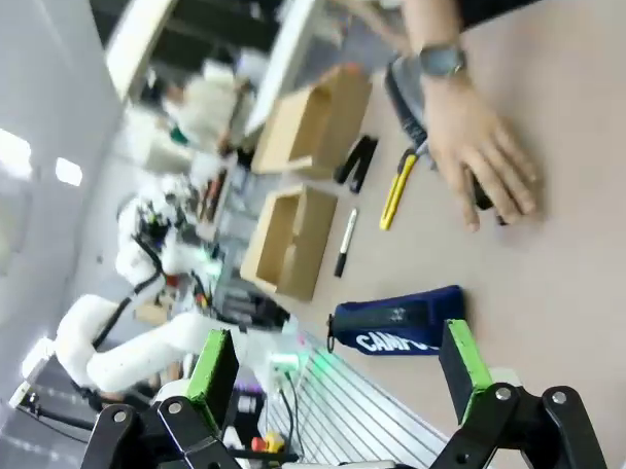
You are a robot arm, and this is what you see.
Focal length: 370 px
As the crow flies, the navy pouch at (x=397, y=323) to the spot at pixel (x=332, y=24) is 4.4 m.
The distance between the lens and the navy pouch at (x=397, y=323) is 0.4 m.
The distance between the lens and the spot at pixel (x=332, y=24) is 3.9 m.
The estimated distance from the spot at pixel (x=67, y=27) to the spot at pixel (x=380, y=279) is 3.5 m.
